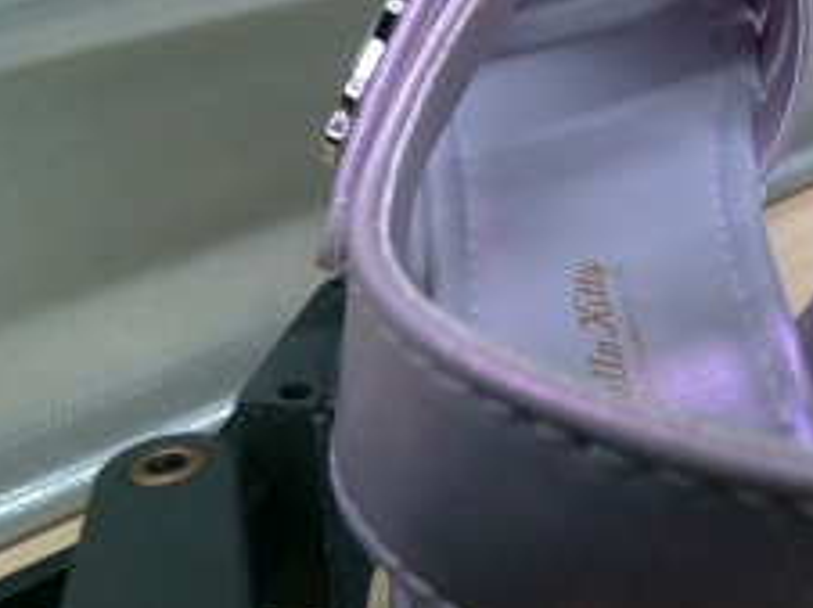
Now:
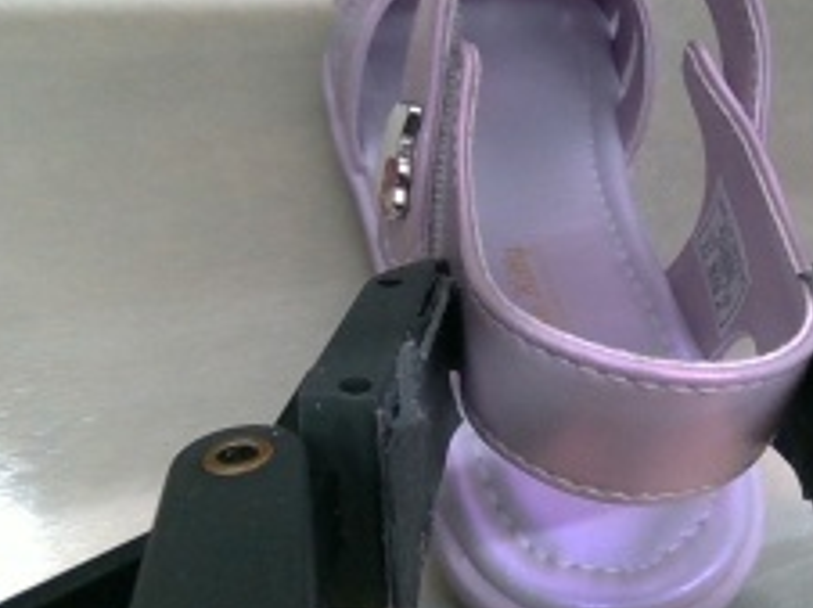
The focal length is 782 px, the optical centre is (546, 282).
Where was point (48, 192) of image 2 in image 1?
[68, 154]
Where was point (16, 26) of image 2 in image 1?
[19, 78]
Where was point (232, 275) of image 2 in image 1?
[196, 167]
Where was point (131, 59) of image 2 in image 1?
[101, 78]
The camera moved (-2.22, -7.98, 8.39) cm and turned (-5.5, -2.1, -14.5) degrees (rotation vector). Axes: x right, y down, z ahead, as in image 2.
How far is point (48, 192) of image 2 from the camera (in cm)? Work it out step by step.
In image 1: (68, 154)
Lens distortion: small
Without the rotation = (68, 154) rotated by (5.5, 2.1, 14.5) degrees = (150, -34)
Shift in y = -34 - 192 = -226 px
Pixels from centre = -34 - 282 = -316 px
Depth = (focal length * move down - pixels from centre * move ahead) / shift = (782 * (-7.98) - (-316) * 8.39) / (-226) = (-6240.36 - (-2651.24)) / (-226) = -3589.12 / (-226) = 15.9 cm
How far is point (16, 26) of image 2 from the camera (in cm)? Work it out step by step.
In image 1: (19, 78)
Lens distortion: small
Without the rotation = (19, 78) rotated by (5.5, 2.1, 14.5) degrees = (118, -124)
Shift in y = -124 - 26 = -150 px
Pixels from centre = -124 - 282 = -406 px
Depth = (focal length * move down - pixels from centre * move ahead) / shift = (782 * (-7.98) - (-406) * 8.39) / (-150) = (-6240.36 - (-3406.34)) / (-150) = -2834.02 / (-150) = 18.9 cm
